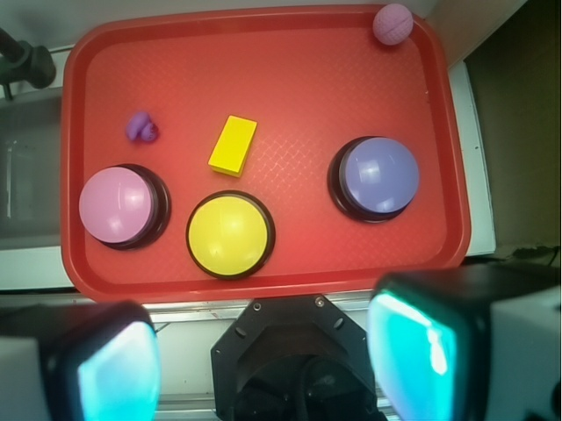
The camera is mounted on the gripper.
Based on real dimensions, which is larger, the small yellow wedge block seen at <233, 145> or the yellow button seen at <228, 234>?
Answer: yellow button
Tell me the move, in the camera's own directions (left/right, up/down, forward/back), that brings the small purple toy seen at <141, 128> to where the yellow button seen at <228, 234> is. I need it in cm. Positive means left and up and forward.
Answer: -9.8, -10.9, -4.2
Compared to the small purple toy, does the small yellow wedge block seen at <233, 145> lie to the left or the right in this wrist-camera image?
Answer: right
